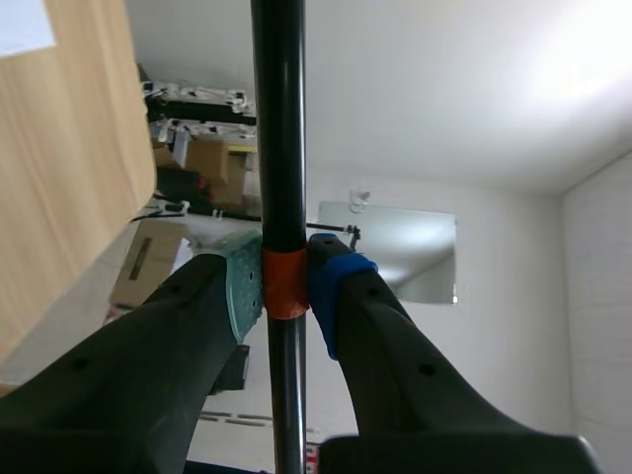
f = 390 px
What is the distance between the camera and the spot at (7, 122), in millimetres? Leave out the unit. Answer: 326
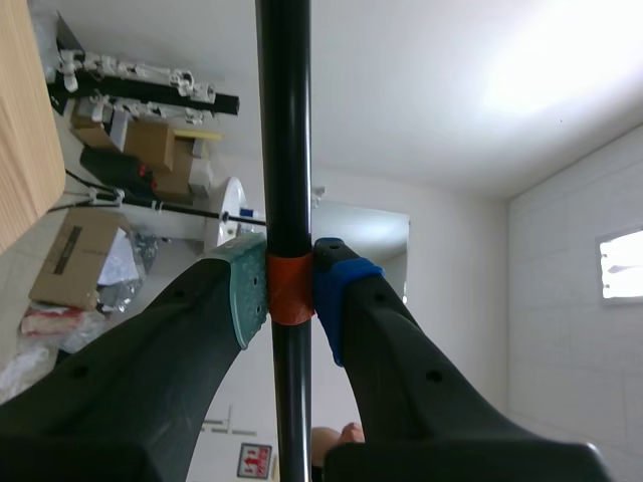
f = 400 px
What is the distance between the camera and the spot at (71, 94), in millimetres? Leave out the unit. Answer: 1610
